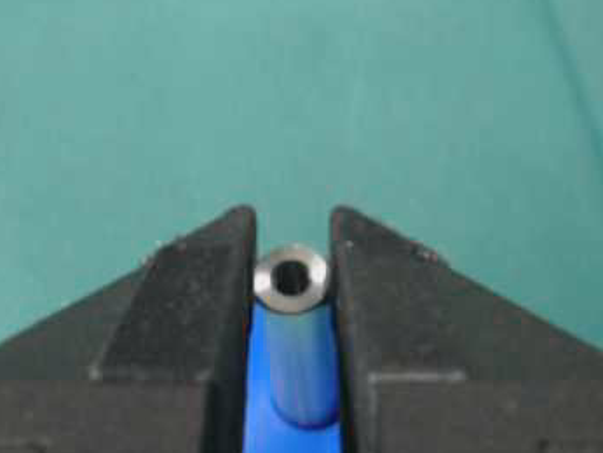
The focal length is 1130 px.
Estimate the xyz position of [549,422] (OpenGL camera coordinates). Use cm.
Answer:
(1.9, -1.5, -8.9)

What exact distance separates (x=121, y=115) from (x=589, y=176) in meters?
0.115

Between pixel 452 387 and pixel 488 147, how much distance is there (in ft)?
0.610

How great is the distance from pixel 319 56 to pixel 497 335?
0.629 feet

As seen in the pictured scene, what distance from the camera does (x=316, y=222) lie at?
0.872 feet

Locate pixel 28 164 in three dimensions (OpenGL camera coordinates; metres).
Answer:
(-0.066, 0.015, -0.275)

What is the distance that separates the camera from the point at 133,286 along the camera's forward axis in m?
0.117

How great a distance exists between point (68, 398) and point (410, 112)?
20.0 centimetres

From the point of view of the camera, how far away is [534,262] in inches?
10.22

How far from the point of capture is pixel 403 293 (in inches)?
4.63

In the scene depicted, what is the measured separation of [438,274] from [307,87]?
0.167 meters

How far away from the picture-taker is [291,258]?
5.88 inches

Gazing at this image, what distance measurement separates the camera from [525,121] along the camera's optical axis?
0.916 ft

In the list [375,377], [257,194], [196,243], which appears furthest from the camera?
[257,194]

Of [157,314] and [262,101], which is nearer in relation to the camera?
[157,314]

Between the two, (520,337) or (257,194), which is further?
(257,194)

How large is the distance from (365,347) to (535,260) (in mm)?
157

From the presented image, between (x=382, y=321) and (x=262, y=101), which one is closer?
(x=382, y=321)

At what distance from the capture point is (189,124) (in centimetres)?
28.0

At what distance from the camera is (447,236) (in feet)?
0.864

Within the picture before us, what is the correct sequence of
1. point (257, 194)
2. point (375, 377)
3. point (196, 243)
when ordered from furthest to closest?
point (257, 194)
point (196, 243)
point (375, 377)

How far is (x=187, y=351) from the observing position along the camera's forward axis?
0.335 ft

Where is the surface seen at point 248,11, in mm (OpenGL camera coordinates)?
(-14, 57, -298)
